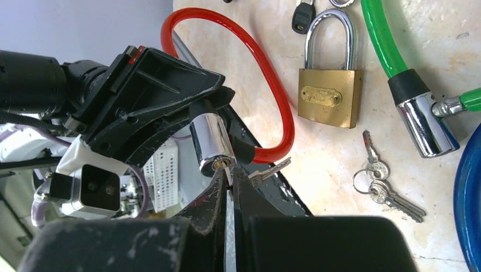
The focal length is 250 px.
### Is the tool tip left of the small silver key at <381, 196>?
yes

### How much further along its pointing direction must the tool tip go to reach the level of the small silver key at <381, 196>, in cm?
Close to 1.4 cm.

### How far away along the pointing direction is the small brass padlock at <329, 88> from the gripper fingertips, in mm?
94 mm more.

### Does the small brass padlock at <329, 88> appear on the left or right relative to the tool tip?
Right, judging by the image.

